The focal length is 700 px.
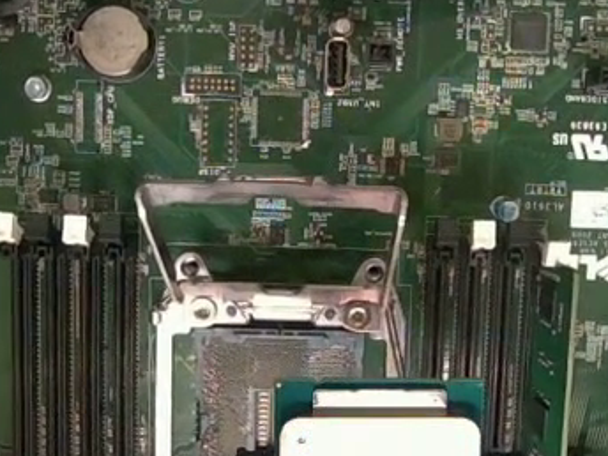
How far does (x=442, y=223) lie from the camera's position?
0.210 m

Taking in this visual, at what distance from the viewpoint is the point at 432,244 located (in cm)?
21.3

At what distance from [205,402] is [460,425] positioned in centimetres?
9.9

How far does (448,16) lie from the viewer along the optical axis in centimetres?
20.8

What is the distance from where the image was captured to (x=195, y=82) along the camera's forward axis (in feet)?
0.696

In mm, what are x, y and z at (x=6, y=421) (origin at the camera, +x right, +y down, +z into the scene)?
(-93, 61, 225)

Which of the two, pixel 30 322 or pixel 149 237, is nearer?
pixel 149 237

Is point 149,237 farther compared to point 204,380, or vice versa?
point 204,380

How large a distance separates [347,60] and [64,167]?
0.092 meters

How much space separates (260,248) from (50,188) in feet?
0.219

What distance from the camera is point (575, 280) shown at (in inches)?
7.19

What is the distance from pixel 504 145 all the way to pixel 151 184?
0.108m

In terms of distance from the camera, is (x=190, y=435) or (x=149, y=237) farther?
(x=190, y=435)

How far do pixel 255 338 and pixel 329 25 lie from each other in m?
0.097

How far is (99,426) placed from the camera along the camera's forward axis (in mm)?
222

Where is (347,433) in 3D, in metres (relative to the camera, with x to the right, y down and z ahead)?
(0.009, 0.042, 0.144)

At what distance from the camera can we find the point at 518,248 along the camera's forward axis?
200mm

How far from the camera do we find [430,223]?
0.215 m

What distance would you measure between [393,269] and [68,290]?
3.91 inches

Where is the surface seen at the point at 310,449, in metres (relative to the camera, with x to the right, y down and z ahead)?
(0.001, 0.045, 0.144)

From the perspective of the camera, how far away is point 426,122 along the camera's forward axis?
0.212 m
